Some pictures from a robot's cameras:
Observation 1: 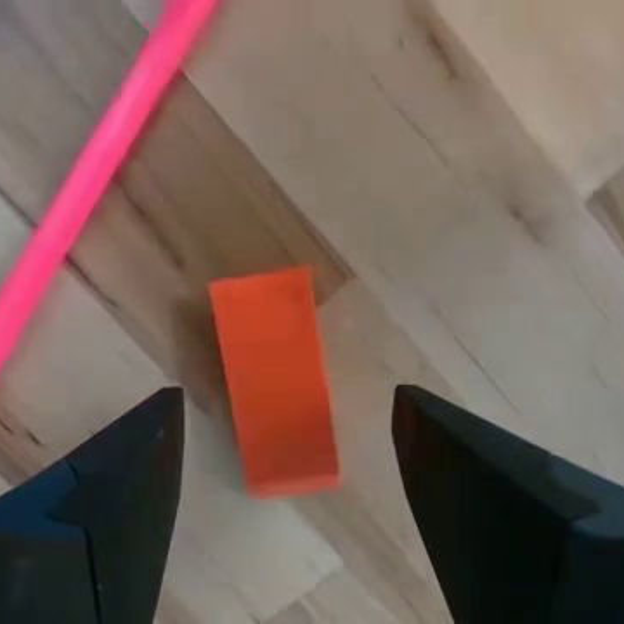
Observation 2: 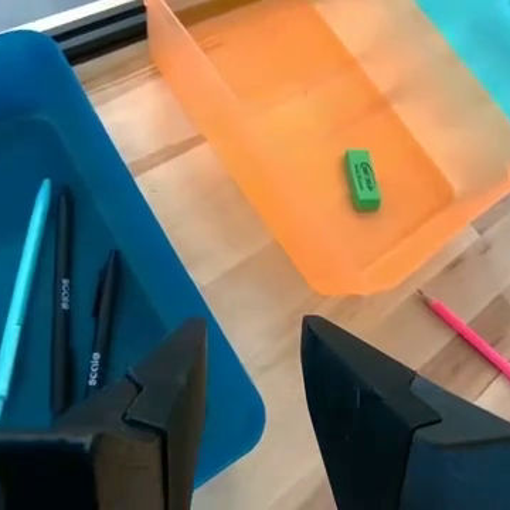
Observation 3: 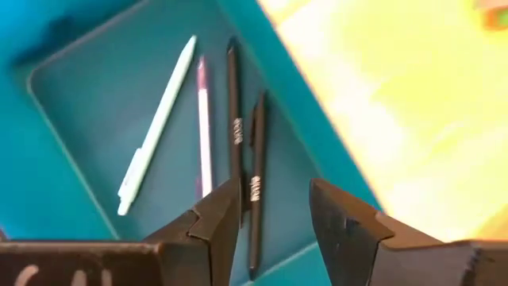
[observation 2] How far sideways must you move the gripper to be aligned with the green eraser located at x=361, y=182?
Right: 99 mm.
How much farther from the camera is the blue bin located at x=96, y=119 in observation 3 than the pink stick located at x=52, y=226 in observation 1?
92 mm.
